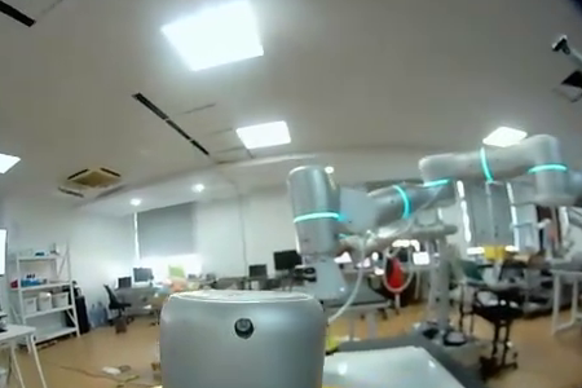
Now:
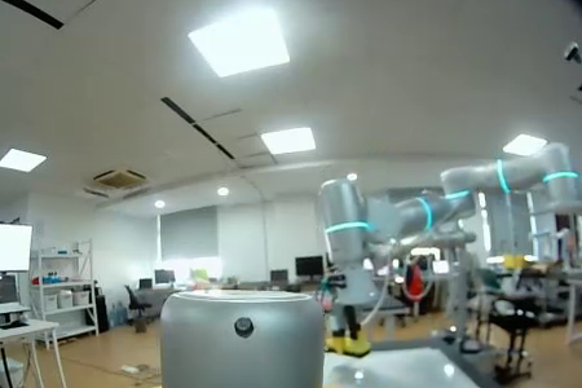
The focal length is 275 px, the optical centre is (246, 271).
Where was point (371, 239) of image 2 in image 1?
[343, 230]
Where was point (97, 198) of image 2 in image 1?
[72, 198]
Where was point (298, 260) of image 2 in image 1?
[276, 255]
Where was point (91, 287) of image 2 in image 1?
[70, 288]
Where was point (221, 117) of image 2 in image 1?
[195, 112]
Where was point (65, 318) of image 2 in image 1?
[45, 321]
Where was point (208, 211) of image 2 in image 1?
[184, 208]
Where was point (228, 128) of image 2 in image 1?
[202, 123]
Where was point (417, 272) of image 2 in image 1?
[397, 264]
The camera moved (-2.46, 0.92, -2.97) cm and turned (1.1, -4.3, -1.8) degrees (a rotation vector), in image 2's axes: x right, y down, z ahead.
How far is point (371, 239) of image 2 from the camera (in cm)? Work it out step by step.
Same point in image 1: (343, 230)
Lens distortion: too large to triangulate
Depth by eye ≈ 58.0 cm
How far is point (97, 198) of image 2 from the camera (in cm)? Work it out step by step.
Same point in image 1: (72, 198)
Lens distortion: too large to triangulate
Depth by eye ≈ 460.4 cm
